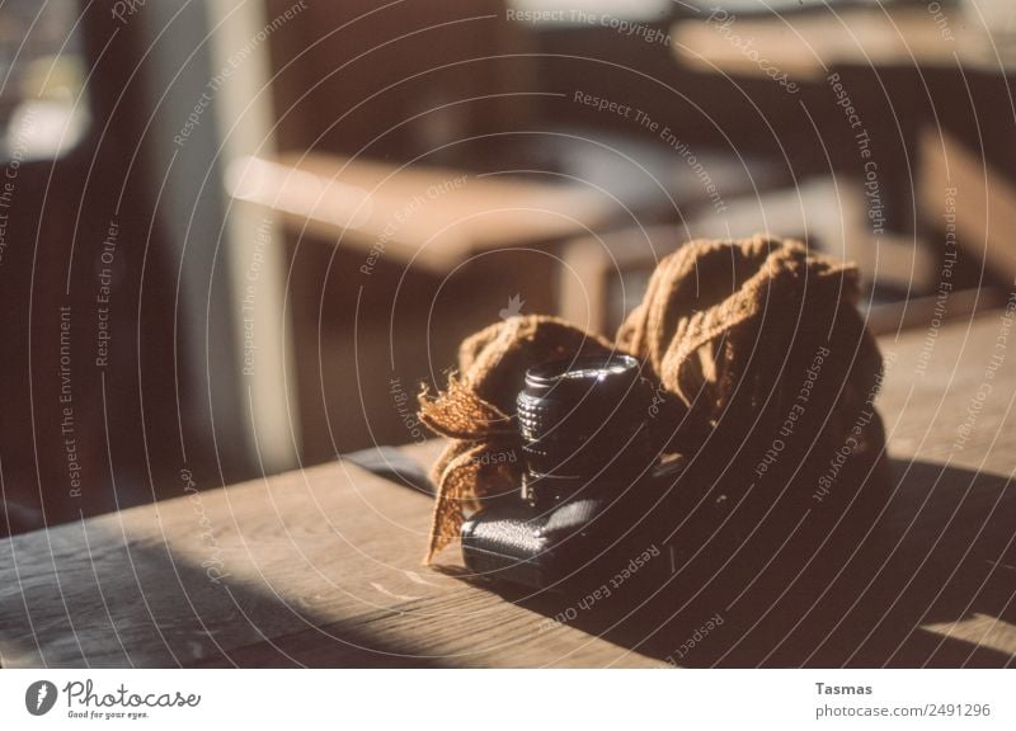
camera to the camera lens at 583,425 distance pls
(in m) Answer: roughly 0.880 m
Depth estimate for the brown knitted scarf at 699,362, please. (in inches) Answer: roughly 37.4 in
